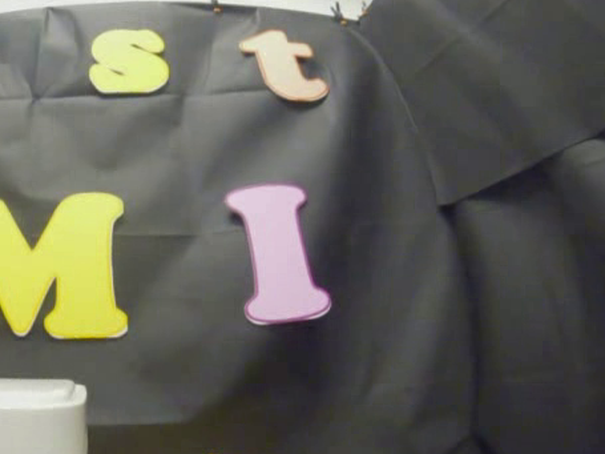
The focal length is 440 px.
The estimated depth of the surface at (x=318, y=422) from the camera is 737 mm.
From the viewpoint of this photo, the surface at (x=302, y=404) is 732 mm away.
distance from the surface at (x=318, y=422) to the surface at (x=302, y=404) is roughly 59 mm
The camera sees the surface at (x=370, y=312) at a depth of 826 mm.
